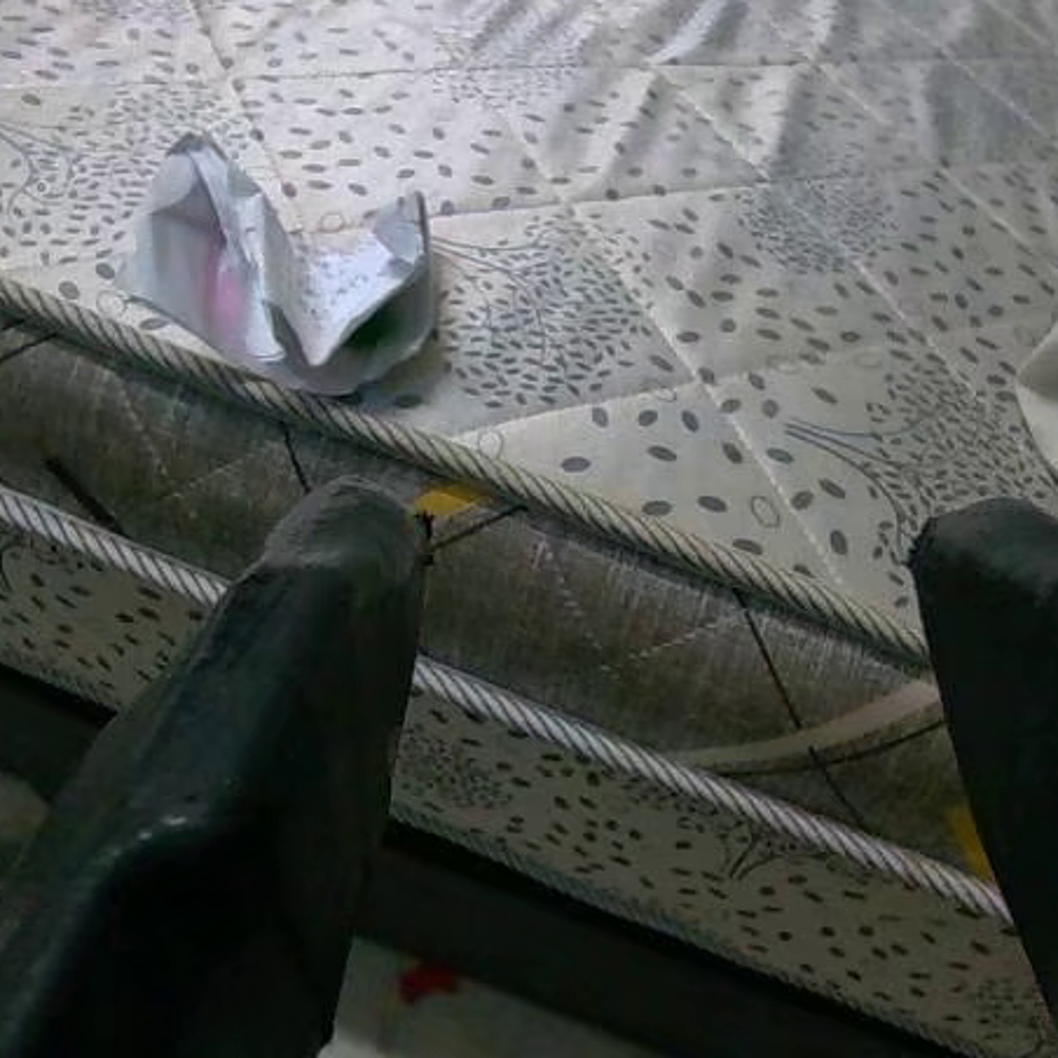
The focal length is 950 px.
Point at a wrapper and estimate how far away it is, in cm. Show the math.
Location: (275, 286)
Opposite edges: (134, 230), (437, 312)
Apparent span = √((437 - 134)² + (312 - 230)²) = 314 px
Real span ≈ 8.3 cm
Depth = focal length × real span / apparent span = 950 × 8.3 / 314 = 25.1 cm
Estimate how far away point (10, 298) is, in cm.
27.8
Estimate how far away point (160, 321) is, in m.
0.286
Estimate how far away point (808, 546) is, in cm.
27.7
